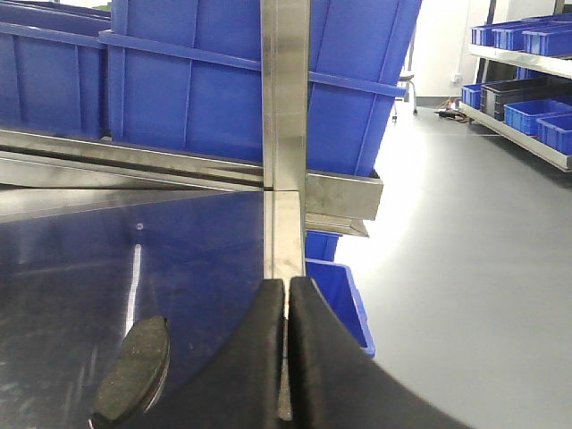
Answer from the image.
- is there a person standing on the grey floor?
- no, nobody's there
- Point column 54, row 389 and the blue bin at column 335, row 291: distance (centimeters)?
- Going straight from point column 54, row 389 to the blue bin at column 335, row 291 covers 103.5 cm.
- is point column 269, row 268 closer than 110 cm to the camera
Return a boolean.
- true
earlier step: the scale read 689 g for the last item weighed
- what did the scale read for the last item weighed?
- it read 689 g.
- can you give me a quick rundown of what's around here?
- there's a shiny metal surface with a dark, rounded, elongated object on it, and the gripper's dark fingers reach in from the bottom. large blue containers stand behind it in a metal frame. off to the right there's a grey floor and shelves holding smaller blue bins.
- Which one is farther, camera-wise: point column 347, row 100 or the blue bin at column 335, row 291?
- Comparing the blue bin at column 335, row 291 and point column 347, row 100, the more distant object is the blue bin at column 335, row 291.
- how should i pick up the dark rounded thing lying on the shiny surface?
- grip it gently across its narrow sides
